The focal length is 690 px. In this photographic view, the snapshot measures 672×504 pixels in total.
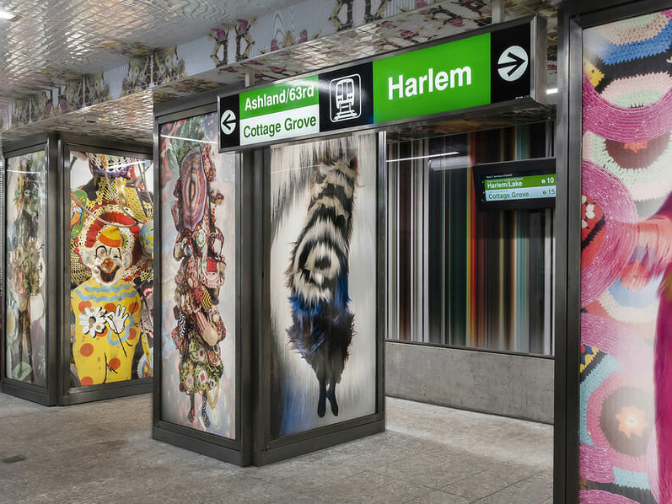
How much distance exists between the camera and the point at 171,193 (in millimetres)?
5823

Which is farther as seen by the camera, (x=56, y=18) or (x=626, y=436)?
(x=56, y=18)

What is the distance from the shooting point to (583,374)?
3135 mm

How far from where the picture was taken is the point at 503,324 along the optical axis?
6.64 meters

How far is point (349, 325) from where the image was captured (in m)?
5.76

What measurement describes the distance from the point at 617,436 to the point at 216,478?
2816 mm

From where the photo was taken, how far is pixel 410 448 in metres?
5.40

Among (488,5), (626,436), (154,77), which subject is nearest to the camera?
(626,436)

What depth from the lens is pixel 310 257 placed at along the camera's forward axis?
550cm

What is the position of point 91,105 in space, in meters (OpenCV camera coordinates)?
(-2.10, -1.27, 6.20)

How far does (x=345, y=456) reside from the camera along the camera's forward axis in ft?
17.2

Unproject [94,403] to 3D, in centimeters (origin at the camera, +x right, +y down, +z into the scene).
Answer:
(-250, 159, 740)

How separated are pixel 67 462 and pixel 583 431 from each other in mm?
3800

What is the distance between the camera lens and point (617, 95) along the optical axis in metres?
3.02

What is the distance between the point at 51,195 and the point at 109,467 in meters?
3.36

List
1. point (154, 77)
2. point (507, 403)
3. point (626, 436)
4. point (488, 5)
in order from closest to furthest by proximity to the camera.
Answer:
point (626, 436), point (488, 5), point (154, 77), point (507, 403)

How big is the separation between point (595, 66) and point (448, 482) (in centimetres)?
283

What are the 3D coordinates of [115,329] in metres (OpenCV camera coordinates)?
(-2.36, 0.85, 7.64)

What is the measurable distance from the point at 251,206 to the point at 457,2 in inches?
88.5

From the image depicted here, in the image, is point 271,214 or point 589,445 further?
point 271,214

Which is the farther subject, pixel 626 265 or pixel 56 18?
pixel 56 18

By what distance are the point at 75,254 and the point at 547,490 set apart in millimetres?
5355

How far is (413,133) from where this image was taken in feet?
23.6
